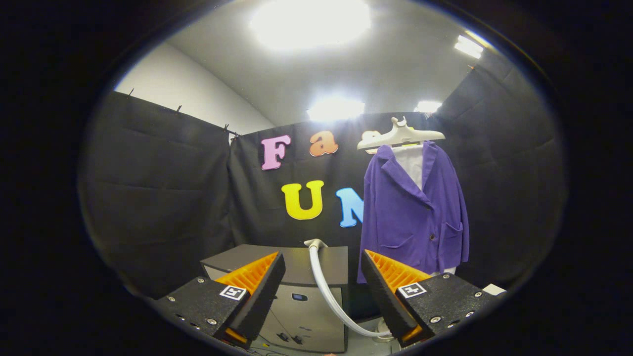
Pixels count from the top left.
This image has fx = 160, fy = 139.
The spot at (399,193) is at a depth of 50 centimeters.
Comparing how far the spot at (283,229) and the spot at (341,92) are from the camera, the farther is the spot at (341,92).
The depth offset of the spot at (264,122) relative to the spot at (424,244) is 251 centimeters.
